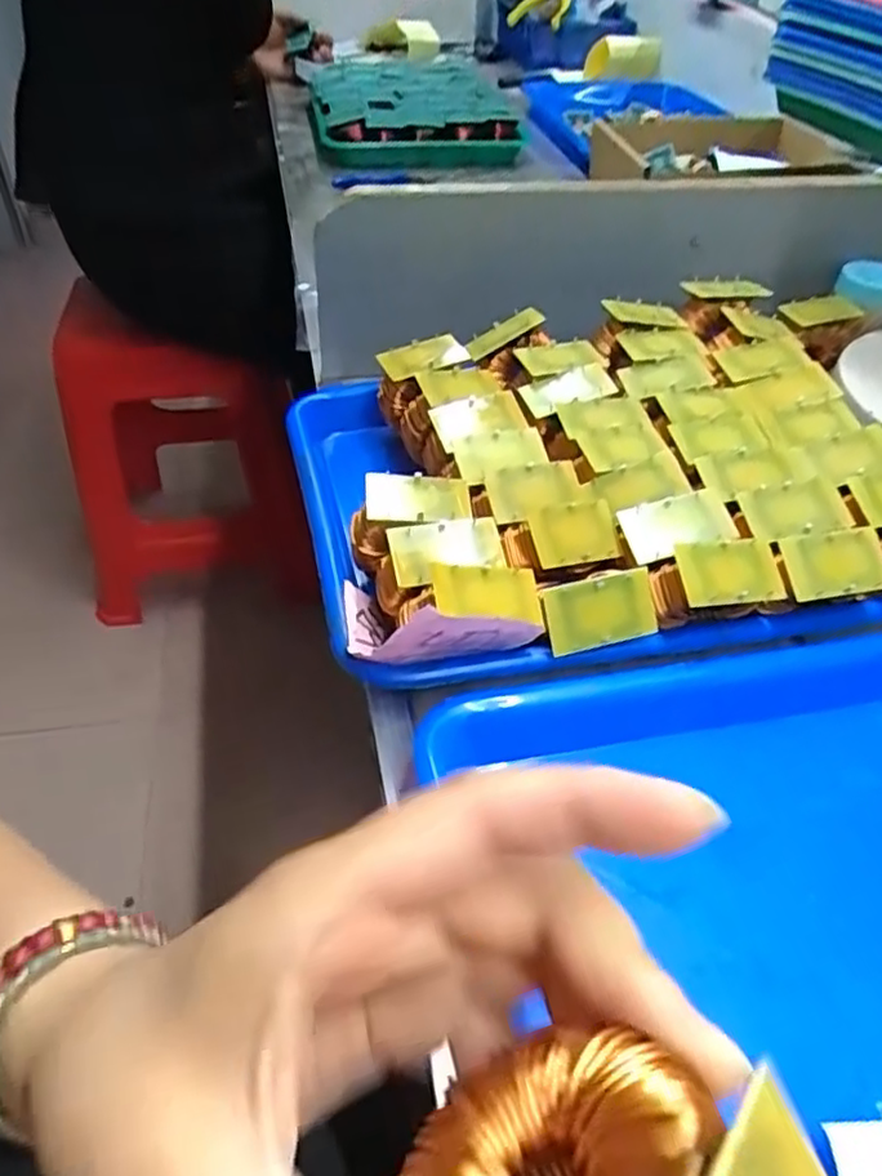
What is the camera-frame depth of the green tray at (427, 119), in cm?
100.5
